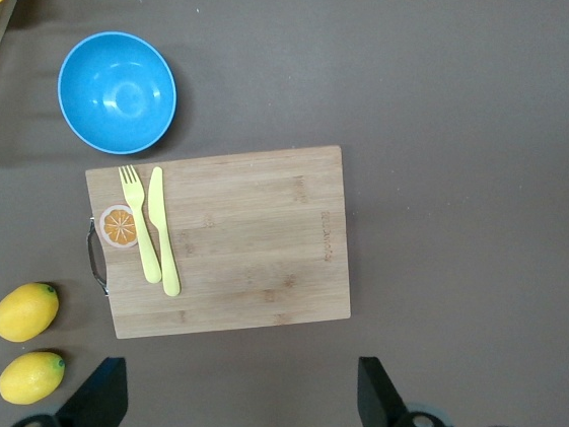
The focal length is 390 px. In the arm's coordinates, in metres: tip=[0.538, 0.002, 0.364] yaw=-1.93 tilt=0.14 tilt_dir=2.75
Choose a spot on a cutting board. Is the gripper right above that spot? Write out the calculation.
Cutting board: pixel (257, 218)
Spot straight below the gripper: (261, 203)
Offset right in the image ≈ -0.007 m
Offset up in the image ≈ -0.020 m
Image right, in the arm's axes = (cos(yaw), sin(yaw)) = (cos(-1.93), sin(-1.93)) = (-0.352, -0.936)
Image up, in the arm's axes = (-sin(yaw), cos(yaw)) = (0.936, -0.352)
Move = offset right * image right + offset up * image up = -0.007 * (-0.352, -0.936) + (-0.020) * (0.936, -0.352) = (-0.016, 0.014) m
Goal = tip + move = (0.538, 0.002) + (-0.016, 0.014) = (0.522, 0.016) m
Distance to move = sqrt((-0.016)^2 + 0.014^2) = 0.021 m
Lined up (within 0.02 m)? 0.021 >= 0.02, so no
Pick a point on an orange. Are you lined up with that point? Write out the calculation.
Orange: pixel (117, 218)
Spot straight below the gripper: (261, 203)
Offset right in the image ≈ -0.188 m
Offset up in the image ≈ -0.014 m
Image right, in the arm's axes = (cos(yaw), sin(yaw)) = (cos(-1.93), sin(-1.93)) = (-0.352, -0.936)
Image up, in the arm's axes = (-sin(yaw), cos(yaw)) = (0.936, -0.352)
Move = offset right * image right + offset up * image up = -0.188 * (-0.352, -0.936) + (-0.014) * (0.936, -0.352) = (0.053, 0.181) m
Goal = tip + move = (0.538, 0.002) + (0.053, 0.181) = (0.591, 0.183) m
Distance to move = sqrt(0.053^2 + 0.181^2) = 0.189 m
Lined up (within 0.02 m)? 0.189 >= 0.02, so no
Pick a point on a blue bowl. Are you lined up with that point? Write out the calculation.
Blue bowl: pixel (117, 91)
Spot straight below the gripper: (261, 203)
Offset right in the image ≈ -0.174 m
Offset up in the image ≈ 0.144 m
Image right, in the arm's axes = (cos(yaw), sin(yaw)) = (cos(-1.93), sin(-1.93)) = (-0.352, -0.936)
Image up, in the arm's axes = (-sin(yaw), cos(yaw)) = (0.936, -0.352)
Move = offset right * image right + offset up * image up = -0.174 * (-0.352, -0.936) + 0.144 * (0.936, -0.352) = (0.196, 0.112) m
Goal = tip + move = (0.538, 0.002) + (0.196, 0.112) = (0.734, 0.114) m
Distance to move = sqrt(0.196^2 + 0.112^2) = 0.226 m
Lined up (within 0.02 m)? 0.226 >= 0.02, so no
